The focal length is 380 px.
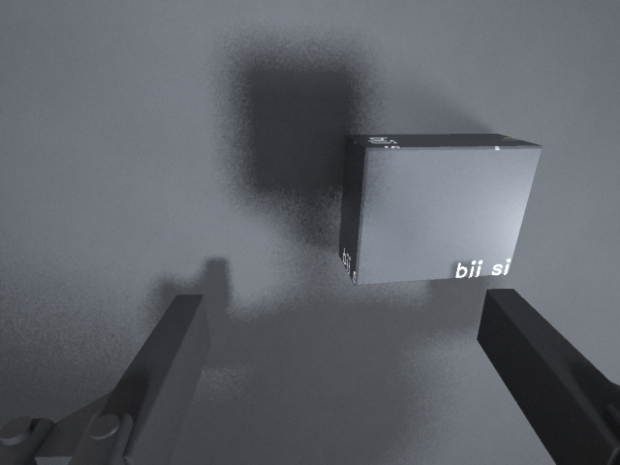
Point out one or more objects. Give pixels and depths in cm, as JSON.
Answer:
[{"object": "box", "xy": [433, 205], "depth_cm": 12.6}]

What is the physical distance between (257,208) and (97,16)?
0.076 metres

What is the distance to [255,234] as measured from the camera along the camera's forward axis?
0.147m

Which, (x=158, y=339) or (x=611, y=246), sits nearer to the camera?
(x=158, y=339)

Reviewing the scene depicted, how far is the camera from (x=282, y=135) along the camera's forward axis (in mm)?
134

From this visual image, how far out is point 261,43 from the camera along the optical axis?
0.121m

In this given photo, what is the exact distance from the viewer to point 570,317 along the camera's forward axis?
195 millimetres

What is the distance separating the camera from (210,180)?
136 mm

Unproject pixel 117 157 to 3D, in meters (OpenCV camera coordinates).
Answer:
(-0.065, -0.025, 0.127)

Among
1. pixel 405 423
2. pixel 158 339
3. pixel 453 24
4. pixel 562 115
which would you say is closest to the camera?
pixel 158 339

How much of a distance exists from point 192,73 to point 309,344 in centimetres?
12.1

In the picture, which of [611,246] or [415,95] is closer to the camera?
[415,95]

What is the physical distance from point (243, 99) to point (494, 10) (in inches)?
3.57

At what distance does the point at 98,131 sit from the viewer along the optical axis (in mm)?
123

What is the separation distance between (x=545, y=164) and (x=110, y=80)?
16.6 cm

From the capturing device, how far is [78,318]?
14.9 centimetres

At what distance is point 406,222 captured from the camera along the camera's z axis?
0.126 meters

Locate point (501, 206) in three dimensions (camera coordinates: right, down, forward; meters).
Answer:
(0.066, -0.009, 0.130)
